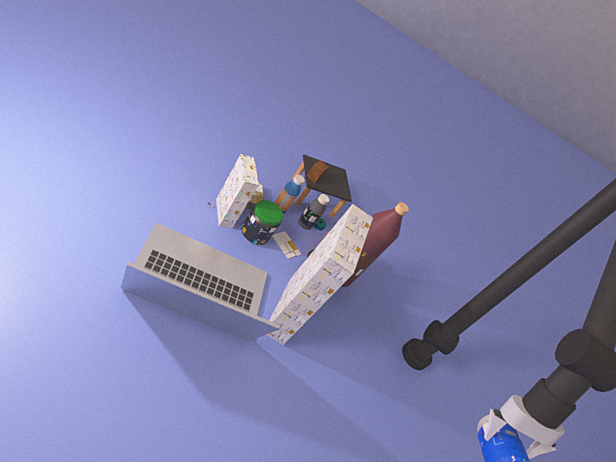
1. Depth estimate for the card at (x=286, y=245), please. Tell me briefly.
Roughly 1.36m from the viewpoint.
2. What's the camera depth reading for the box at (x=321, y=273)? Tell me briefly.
Maybe 0.96m.
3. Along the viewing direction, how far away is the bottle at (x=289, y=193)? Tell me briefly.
1.37m, roughly.
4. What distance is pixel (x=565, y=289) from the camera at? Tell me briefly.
2.02m or so.
